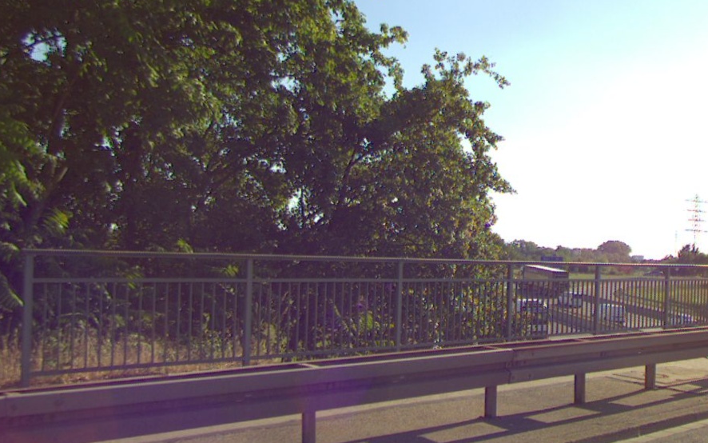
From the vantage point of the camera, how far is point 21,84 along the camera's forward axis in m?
9.72

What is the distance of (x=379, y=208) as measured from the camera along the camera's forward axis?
1591 centimetres

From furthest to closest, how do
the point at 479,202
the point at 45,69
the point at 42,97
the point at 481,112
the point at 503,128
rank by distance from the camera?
the point at 479,202 → the point at 481,112 → the point at 503,128 → the point at 42,97 → the point at 45,69

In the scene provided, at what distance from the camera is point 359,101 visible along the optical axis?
15.1 m

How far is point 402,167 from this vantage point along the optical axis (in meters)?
16.3

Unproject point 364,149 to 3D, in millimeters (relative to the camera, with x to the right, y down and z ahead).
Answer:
(233, -1320, 15139)

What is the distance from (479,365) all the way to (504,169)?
336 inches

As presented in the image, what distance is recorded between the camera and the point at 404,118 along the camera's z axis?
15655 millimetres

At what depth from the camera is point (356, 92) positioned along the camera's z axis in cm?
1494

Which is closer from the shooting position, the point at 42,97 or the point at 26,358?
the point at 26,358

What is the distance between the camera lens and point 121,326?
388 inches

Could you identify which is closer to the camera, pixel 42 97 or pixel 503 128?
pixel 42 97

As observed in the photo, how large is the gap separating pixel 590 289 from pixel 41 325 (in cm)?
865

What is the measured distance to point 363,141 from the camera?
49.8ft

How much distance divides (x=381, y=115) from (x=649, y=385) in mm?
8670

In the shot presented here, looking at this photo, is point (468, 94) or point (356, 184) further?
point (356, 184)

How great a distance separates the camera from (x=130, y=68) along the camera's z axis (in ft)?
30.9

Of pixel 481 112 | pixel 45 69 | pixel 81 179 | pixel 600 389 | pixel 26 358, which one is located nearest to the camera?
pixel 600 389

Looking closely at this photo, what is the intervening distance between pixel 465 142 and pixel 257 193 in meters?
4.56

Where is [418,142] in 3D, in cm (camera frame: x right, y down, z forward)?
(129, -148, 1564)

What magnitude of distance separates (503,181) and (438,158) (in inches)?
83.8

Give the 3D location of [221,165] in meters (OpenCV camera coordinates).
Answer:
(-2.54, -1.03, 15.75)

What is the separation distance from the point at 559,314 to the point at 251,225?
532cm
